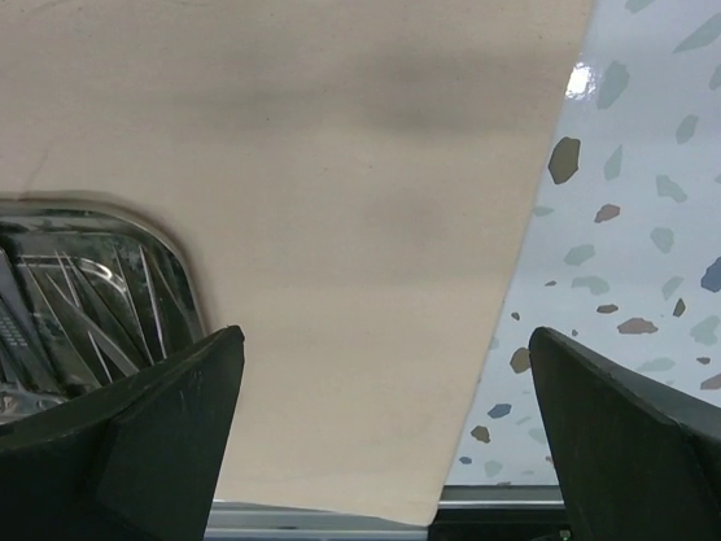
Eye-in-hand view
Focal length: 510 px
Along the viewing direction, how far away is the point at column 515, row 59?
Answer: Approximately 0.179 m.
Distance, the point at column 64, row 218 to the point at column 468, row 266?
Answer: Looks like 0.181 m.
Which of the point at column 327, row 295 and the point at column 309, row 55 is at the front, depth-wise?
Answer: The point at column 309, row 55 is nearer the lens.
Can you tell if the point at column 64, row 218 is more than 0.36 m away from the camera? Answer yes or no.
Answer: No
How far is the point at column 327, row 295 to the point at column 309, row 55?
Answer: It comes to 0.112 m.
